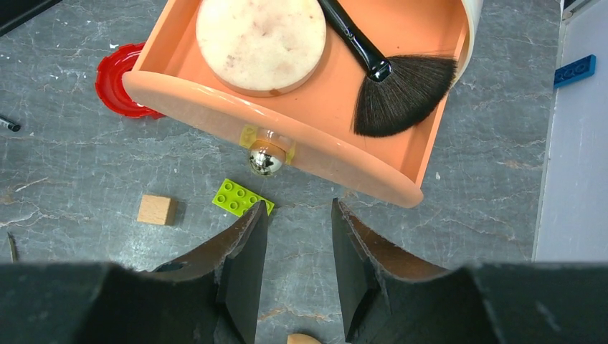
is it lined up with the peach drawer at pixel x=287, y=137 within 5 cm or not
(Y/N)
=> Y.
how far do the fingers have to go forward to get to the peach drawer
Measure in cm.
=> 2.6 cm.
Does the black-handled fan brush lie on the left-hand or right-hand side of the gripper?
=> Right.
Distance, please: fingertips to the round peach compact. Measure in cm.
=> 12.6 cm.
